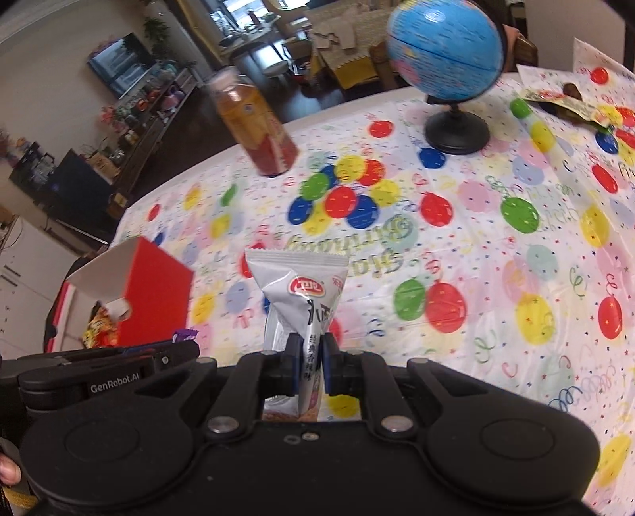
(1) I want the depth gap: how far behind the point at (x=155, y=282) is the point at (x=234, y=47), in inches? Answer in JSON.
Solution: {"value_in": 85.2}
(2) depth of the box at (x=155, y=289)
(Unit: inches) Answer in JSON.
Solution: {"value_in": 13.5}
(3) What's the depth to the point at (x=128, y=106), in inches? Answer in JSON.
Solution: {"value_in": 99.2}
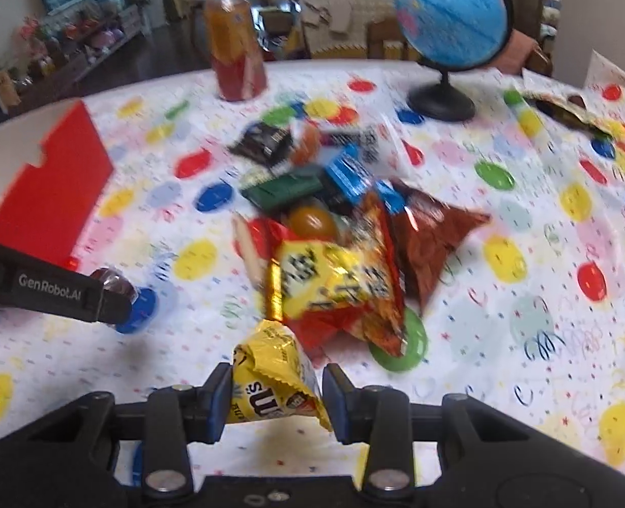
(4) depth of the green packet at (x=285, y=189)
(Unit: inches) Answer in JSON.
Solution: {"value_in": 12.0}
(5) What's the depth to the black packet at (x=261, y=141), in inches? Answer in JSON.
Solution: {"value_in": 15.3}
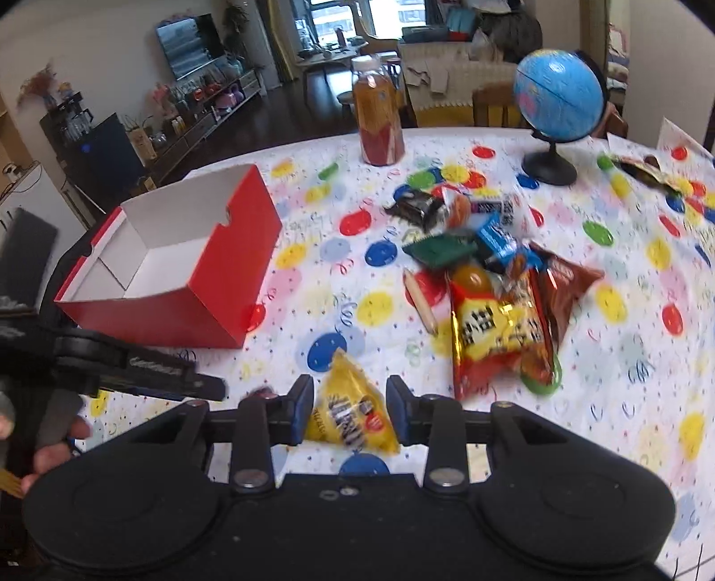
(6) depth of the balloon-patterned worktop at (x=626, y=357)
(Unit: inches) Answer in JSON.
Solution: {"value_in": 9.5}
(7) What's the depth to the blue wrapper at (x=495, y=237), in inches? Answer in JSON.
Solution: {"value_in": 12.6}
